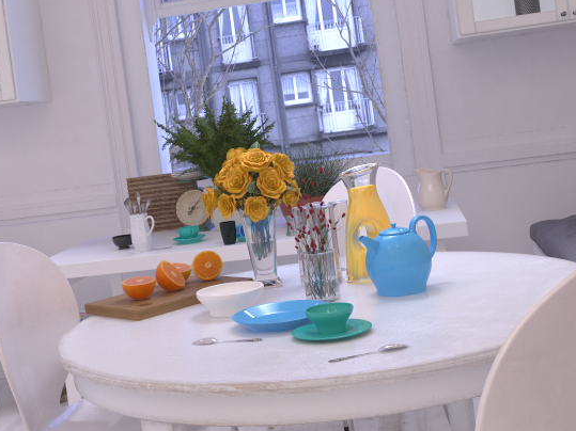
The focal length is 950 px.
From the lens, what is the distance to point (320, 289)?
6.66 ft

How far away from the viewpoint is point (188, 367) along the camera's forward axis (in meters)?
1.64

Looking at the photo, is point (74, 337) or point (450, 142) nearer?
point (74, 337)

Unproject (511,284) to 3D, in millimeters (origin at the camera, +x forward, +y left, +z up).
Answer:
(1997, -456, -139)

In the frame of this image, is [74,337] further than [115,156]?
No

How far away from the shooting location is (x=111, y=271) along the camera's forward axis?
325cm

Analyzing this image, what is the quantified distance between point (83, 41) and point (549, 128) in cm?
206

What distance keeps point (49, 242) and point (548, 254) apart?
7.21ft

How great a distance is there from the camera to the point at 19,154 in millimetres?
4294

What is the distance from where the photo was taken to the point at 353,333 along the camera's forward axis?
66.7 inches

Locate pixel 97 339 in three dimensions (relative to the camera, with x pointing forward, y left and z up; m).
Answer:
(1.95, 0.39, -0.25)

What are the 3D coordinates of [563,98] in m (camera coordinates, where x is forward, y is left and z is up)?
(4.00, -1.14, 0.49)

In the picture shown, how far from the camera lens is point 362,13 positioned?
24.0 ft

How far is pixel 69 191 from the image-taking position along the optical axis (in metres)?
4.28

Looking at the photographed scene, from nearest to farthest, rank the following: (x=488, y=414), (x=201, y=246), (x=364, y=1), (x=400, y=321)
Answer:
(x=488, y=414) → (x=400, y=321) → (x=201, y=246) → (x=364, y=1)

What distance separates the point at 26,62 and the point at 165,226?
94cm

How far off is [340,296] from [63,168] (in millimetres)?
2524

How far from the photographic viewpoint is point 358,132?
24.4ft

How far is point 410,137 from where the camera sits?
4.12 metres

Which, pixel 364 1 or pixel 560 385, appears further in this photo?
pixel 364 1

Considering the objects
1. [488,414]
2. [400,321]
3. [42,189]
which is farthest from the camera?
[42,189]

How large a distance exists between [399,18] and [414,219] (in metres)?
2.15

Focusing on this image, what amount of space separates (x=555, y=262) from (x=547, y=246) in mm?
1355
